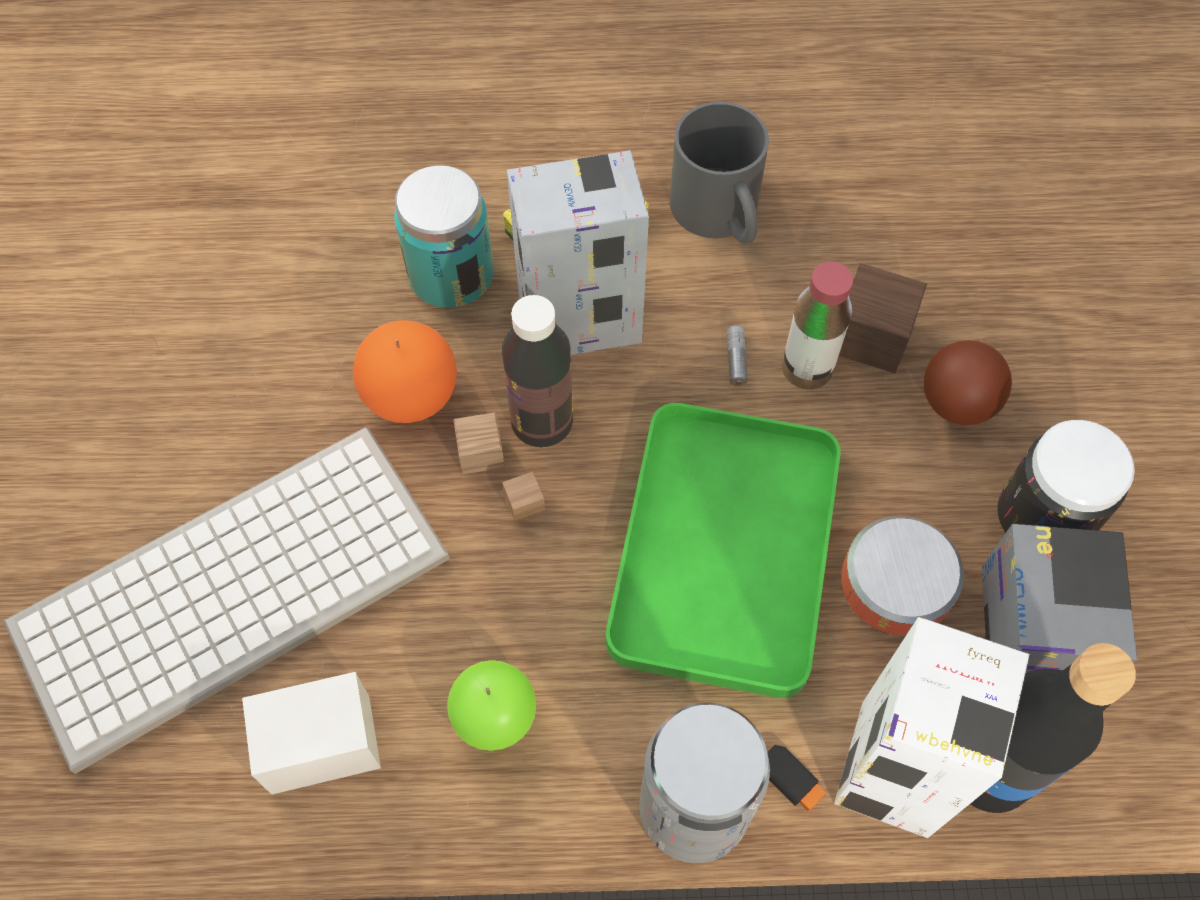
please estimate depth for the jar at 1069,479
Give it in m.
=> 0.893m
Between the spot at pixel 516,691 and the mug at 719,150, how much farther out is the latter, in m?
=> 0.248m
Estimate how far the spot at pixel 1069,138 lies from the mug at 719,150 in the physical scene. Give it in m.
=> 0.326m
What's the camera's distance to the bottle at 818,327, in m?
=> 0.960m
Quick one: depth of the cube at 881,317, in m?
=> 1.005m
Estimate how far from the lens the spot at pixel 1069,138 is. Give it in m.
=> 1.160m
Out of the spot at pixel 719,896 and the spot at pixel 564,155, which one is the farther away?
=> the spot at pixel 719,896
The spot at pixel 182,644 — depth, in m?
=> 0.925m
